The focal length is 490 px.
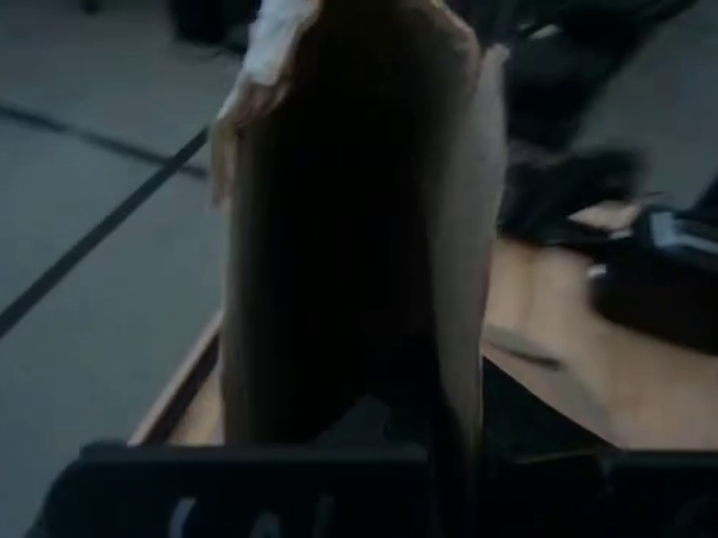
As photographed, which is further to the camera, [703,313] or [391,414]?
[703,313]

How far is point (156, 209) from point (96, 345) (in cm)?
68.3

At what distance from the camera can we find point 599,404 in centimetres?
65.2

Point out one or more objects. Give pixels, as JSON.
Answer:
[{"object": "box", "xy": [346, 238]}]

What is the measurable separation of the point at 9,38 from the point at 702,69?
4.752m

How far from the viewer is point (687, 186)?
252.8 centimetres

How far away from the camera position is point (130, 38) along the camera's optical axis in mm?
3176

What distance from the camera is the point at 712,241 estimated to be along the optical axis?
661mm

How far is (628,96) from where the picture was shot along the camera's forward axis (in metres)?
3.148

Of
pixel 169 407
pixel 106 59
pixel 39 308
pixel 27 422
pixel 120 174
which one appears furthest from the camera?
pixel 106 59

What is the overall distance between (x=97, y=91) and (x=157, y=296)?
1.574 m

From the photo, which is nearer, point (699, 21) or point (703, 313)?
point (703, 313)

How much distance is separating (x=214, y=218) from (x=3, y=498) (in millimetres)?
1171

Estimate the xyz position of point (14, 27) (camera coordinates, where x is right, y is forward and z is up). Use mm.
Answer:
(-2109, 3124, 1483)

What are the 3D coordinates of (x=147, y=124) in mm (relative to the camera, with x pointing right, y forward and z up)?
(-1078, 2561, 739)

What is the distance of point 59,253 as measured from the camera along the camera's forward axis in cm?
191.7

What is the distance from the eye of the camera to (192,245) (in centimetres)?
198.4

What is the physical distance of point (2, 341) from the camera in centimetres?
163.7
